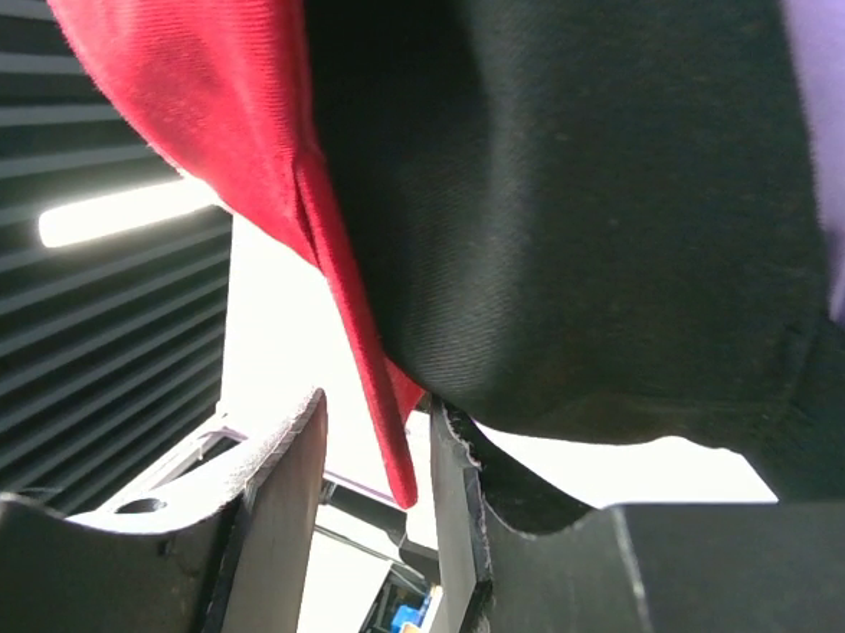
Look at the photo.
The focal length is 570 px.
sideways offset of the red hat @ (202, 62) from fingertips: Left by 2.4 cm
